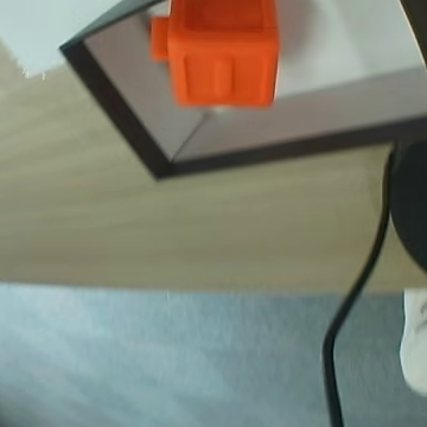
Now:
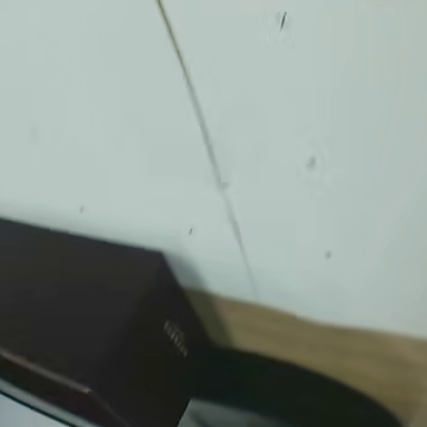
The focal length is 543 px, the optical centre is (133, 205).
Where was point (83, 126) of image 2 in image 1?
out of view
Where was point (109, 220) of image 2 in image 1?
out of view
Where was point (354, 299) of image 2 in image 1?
out of view
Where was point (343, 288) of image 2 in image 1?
out of view
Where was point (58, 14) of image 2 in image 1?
out of view
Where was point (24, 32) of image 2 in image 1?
out of view
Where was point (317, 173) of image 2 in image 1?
out of view
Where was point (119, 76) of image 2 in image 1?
out of view
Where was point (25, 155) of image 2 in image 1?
out of view
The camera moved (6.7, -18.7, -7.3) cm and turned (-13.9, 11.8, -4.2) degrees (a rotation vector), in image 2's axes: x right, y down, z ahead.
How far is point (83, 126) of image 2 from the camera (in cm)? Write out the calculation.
In image 1: out of view, so can't triangulate
Estimated depth: about 18.0 cm
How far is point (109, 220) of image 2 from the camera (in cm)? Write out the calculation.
In image 1: out of view, so can't triangulate
Estimated depth: about 22.5 cm
